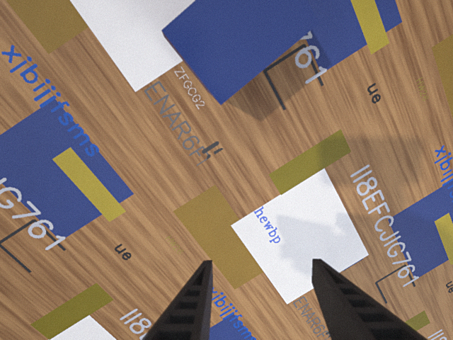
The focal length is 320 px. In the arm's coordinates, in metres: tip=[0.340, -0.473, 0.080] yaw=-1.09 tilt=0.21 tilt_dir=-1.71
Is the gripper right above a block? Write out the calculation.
Block: at (236, 39)
Where the gripper would land: (221, 173)
Error right in the image ≈ 0.001 m
Error up in the image ≈ 0.078 m
Image right, in the arm's axes = (cos(yaw), sin(yaw)) = (cos(-1.09), sin(-1.09)) = (0.462, -0.887)
Image up, in the arm's axes = (-sin(yaw), cos(yaw)) = (0.887, 0.462)
Move = error right · image right + error up · image up = 0.001 · (0.462, -0.887) + 0.078 · (0.887, 0.462) = (0.070, 0.035) m
Goal = tip + move = (0.340, -0.473) + (0.070, 0.035) = (0.410, -0.438) m
Distance to move = √(0.070² + 0.035²) = 0.078 m
Lined up (within 0.02 m)? 0.078 ≥ 0.02, so no
